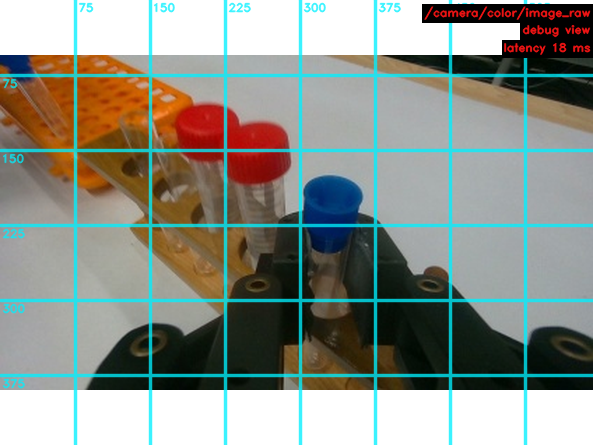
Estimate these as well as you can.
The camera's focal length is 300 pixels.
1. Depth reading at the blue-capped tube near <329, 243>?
Around 8.3 cm.
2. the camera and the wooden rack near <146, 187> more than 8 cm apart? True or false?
True.
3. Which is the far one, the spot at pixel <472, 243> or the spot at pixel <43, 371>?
The spot at pixel <472, 243>.
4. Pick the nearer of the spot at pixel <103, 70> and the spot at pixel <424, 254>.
The spot at pixel <424, 254>.
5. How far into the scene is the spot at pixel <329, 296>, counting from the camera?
Around 9.0 cm.
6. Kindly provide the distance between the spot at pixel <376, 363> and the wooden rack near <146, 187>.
Around 12.8 cm.
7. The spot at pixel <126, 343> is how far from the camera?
Around 5.6 cm.
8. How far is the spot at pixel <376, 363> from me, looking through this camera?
Around 8.0 cm.
